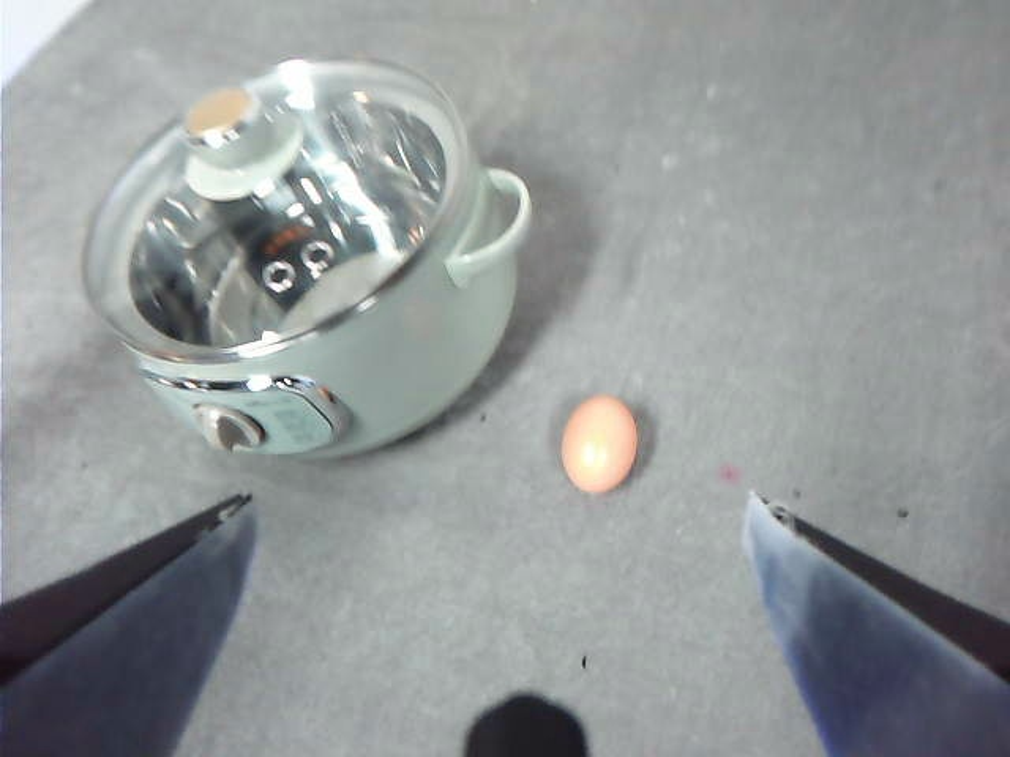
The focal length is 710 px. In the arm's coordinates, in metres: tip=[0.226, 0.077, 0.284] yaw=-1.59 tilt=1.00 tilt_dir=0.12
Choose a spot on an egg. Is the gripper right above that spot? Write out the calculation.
Egg: pixel (602, 432)
Where the gripper would land: (624, 744)
Error right in the image ~ 0.002 m
Error up in the image ~ 0.150 m
Image right, in the arm's axes = (cos(yaw), sin(yaw)) = (cos(-1.59), sin(-1.59)) = (-0.019, -1.000)
Image up, in the arm's axes = (-sin(yaw), cos(yaw)) = (1.000, -0.019)
Move = error right * image right + error up * image up = 0.002 * (-0.019, -1.000) + 0.150 * (1.000, -0.019) = (0.150, -0.005) m
Goal = tip + move = (0.226, 0.077) + (0.150, -0.005) = (0.376, 0.072) m
Length of the move = sqrt(0.150**2 + (-0.005)**2) = 0.150 m
Lined up (within 0.02 m)? 0.150 >= 0.02, so no
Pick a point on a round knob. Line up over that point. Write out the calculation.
Round knob: pixel (229, 429)
Where the gripper would land: (624, 744)
Error right in the image ~ -0.200 m
Error up in the image ~ 0.146 m
Image right, in the arm's axes = (cos(yaw), sin(yaw)) = (cos(-1.59), sin(-1.59)) = (-0.019, -1.000)
Image up, in the arm's axes = (-sin(yaw), cos(yaw)) = (1.000, -0.019)
Move = error right * image right + error up * image up = -0.200 * (-0.019, -1.000) + 0.146 * (1.000, -0.019) = (0.150, 0.197) m
Goal = tip + move = (0.226, 0.077) + (0.150, 0.197) = (0.376, 0.274) m
Length of the move = sqrt(0.150**2 + 0.197**2) = 0.248 m
Lined up before moving (within 0.02 m)? 0.248 >= 0.02, so no
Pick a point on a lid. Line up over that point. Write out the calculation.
Lid: pixel (264, 216)
Where the gripper would land: (624, 744)
Error right in the image ~ -0.215 m
Error up in the image ~ 0.315 m
Image right, in the arm's axes = (cos(yaw), sin(yaw)) = (cos(-1.59), sin(-1.59)) = (-0.019, -1.000)
Image up, in the arm's axes = (-sin(yaw), cos(yaw)) = (1.000, -0.019)
Move = error right * image right + error up * image up = -0.215 * (-0.019, -1.000) + 0.315 * (1.000, -0.019) = (0.319, 0.209) m
Goal = tip + move = (0.226, 0.077) + (0.319, 0.209) = (0.545, 0.286) m
Length of the move = sqrt(0.319**2 + 0.209**2) = 0.381 m
Lined up before moving (within 0.02 m)? 0.381 >= 0.02, so no
